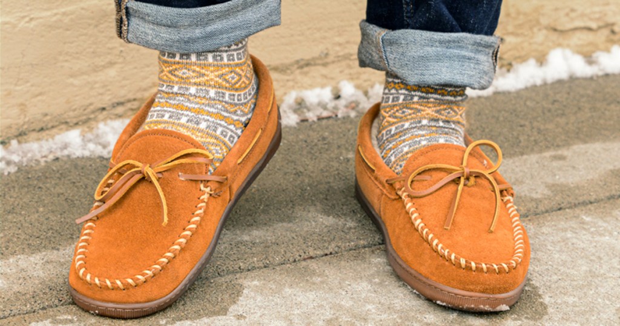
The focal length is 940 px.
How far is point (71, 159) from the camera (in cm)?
127.7
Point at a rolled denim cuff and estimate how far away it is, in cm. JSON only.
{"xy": [430, 55], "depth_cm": 100.2}
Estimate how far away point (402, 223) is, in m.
0.98
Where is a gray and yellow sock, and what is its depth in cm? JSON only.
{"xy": [206, 96], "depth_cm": 101.6}
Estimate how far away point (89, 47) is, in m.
1.29
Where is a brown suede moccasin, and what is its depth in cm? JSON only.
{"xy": [163, 212], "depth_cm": 91.9}
